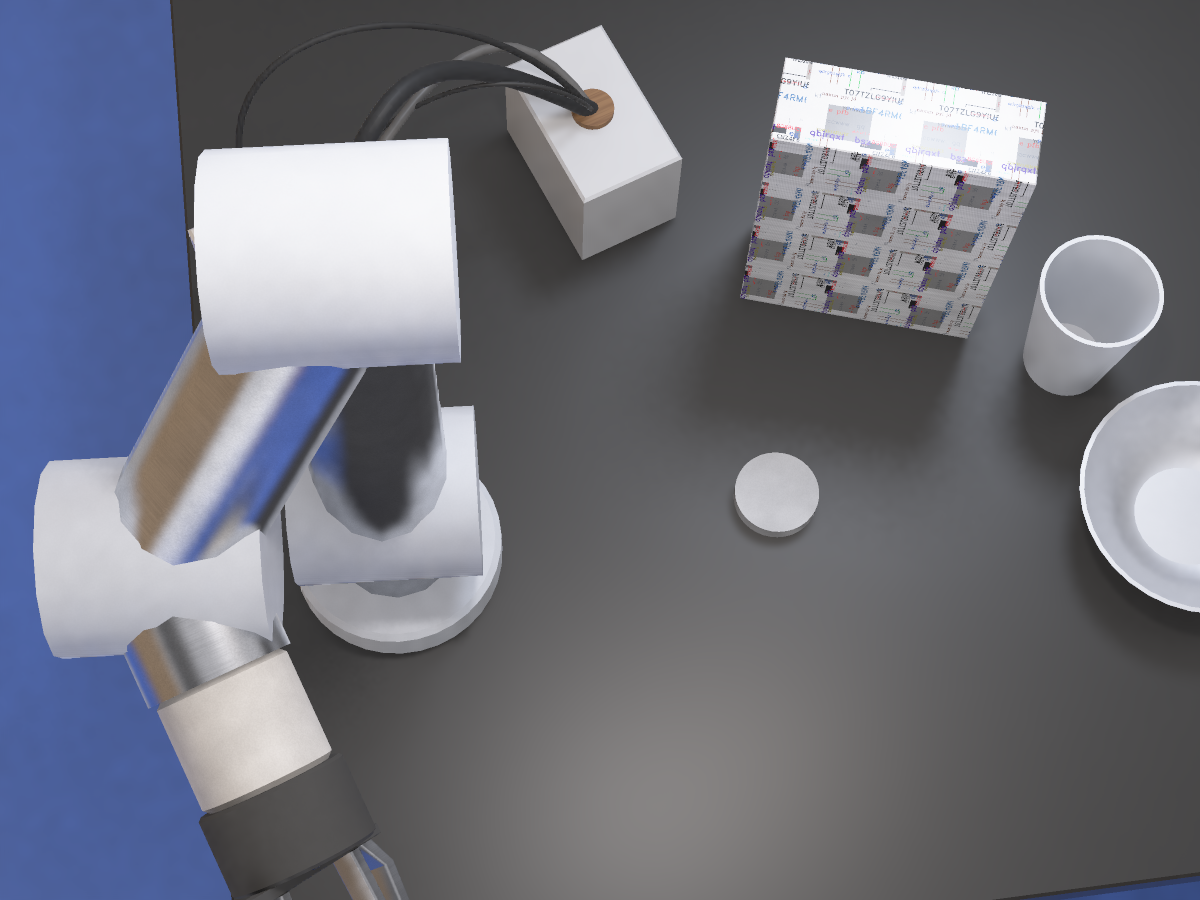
Q: What's the camera's distance to the surface at [317, 111]? Use a full sentence.
A: Seen from the camera, the surface at [317, 111] lies at a depth of 1.48 m.
Q: The cup at [1093, 308] is how far from the camera? Use a full sentence.
A: The range from the camera to the cup at [1093, 308] is 1.41 m.
Q: What depth does the camera see the cap at [776, 494] at? Use a full sentence.
A: The z-distance from the camera to the cap at [776, 494] is 1.37 m.
Q: How far off is the box at [889, 196] from whoever took this picture? Use a full sentence.
A: In camera coordinates, the box at [889, 196] has a depth of 1.27 m.
Q: The surface at [592, 246] and the surface at [427, 540]: which is further from the camera? Use a full sentence.
A: Of the surface at [592, 246] and the surface at [427, 540], the one with the larger depth is the surface at [592, 246].
